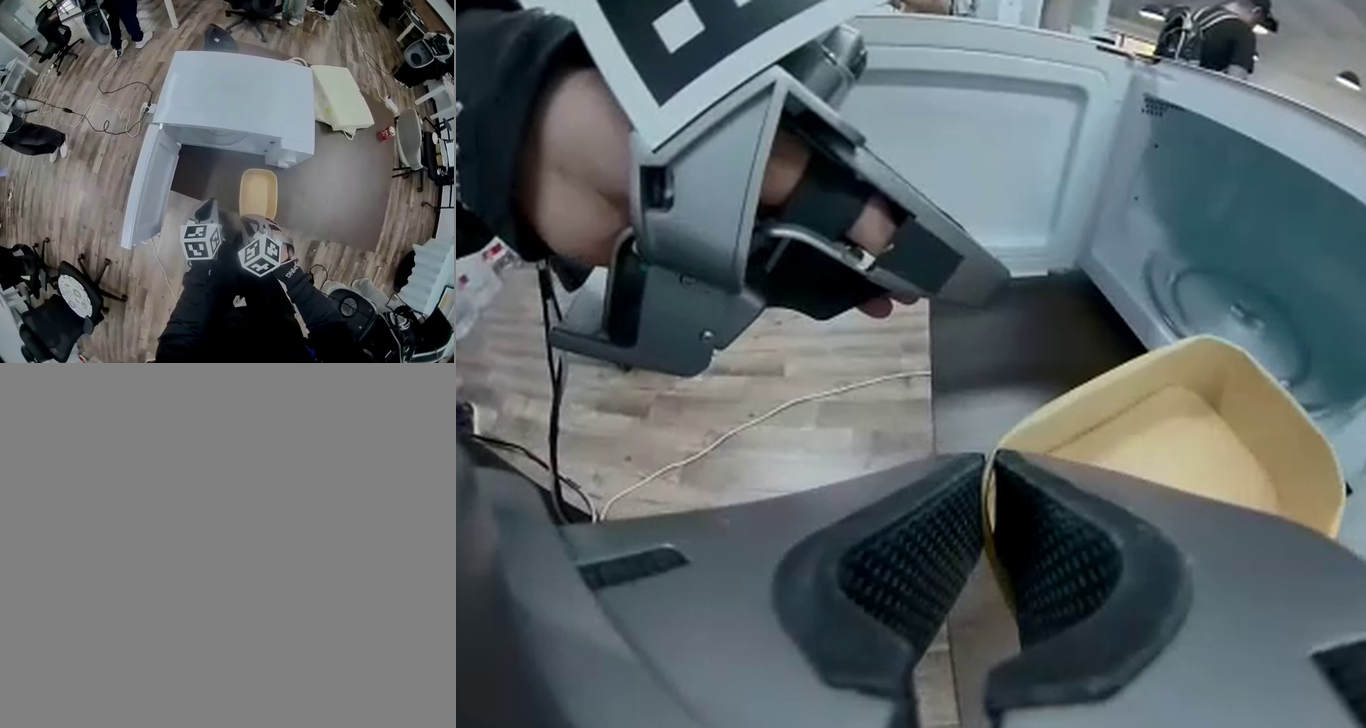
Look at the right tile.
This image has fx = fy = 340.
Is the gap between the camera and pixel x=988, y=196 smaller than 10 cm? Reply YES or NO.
NO
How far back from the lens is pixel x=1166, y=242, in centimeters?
About 30.9 cm from the camera.
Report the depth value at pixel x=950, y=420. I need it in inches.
Maybe 11.1 in.
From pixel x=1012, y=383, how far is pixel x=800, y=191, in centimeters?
About 24.2 cm, straight-line.
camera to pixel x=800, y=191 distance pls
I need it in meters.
Pixel x=800, y=191 sits about 0.096 m away.
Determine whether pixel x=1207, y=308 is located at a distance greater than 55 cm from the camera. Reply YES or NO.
NO
